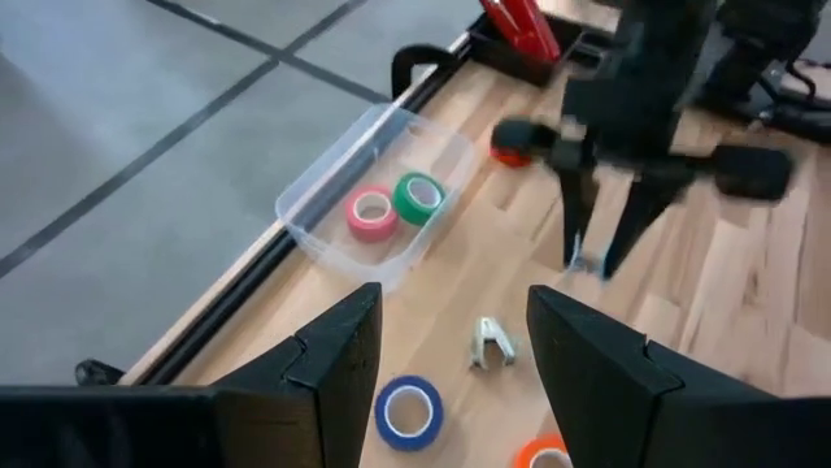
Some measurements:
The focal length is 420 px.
**Question:** The green roll at (420, 193): still ahead of the fingertips after they advance 30 cm in the direction they face? Return a boolean.
**Answer:** true

**Question:** Which way is the green roll at (420, 193) from the fingertips, left or right, and how far? A rough figure will do.
**Answer:** left by 1 cm

**Question:** The red roll at (370, 213): left or right of the hand?
**Answer:** left

**Question:** In gripper-forward terms, how far away is the red roll at (370, 213) from the tips? A rough figure will do.
**Answer:** about 38 cm

